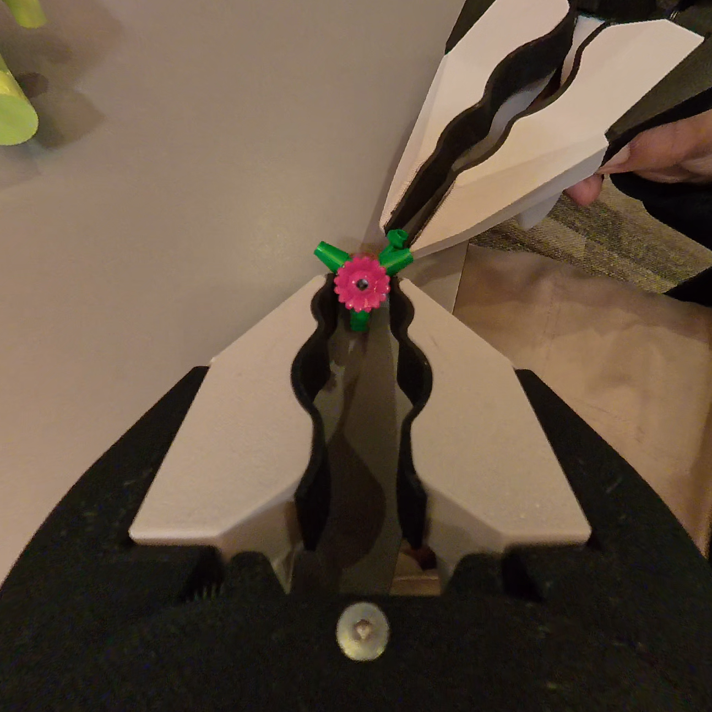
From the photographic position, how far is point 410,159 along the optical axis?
0.446ft

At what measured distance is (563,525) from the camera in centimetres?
6.6

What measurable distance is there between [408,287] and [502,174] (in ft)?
0.14

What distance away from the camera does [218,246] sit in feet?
0.48

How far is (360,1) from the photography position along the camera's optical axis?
19.0cm

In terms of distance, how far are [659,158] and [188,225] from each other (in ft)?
0.53

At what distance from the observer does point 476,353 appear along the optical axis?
10.0cm

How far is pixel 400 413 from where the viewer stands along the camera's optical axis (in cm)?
15.5

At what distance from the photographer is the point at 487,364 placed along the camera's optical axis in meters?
0.10

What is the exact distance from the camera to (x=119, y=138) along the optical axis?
0.14 m

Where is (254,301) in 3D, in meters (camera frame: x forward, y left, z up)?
(0.147, 0.033, 0.019)

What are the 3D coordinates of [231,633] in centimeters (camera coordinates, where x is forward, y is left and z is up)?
(5.2, 1.4, -3.1)

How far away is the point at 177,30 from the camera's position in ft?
0.52

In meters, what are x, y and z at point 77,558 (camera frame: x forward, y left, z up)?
(0.064, 0.038, -0.027)
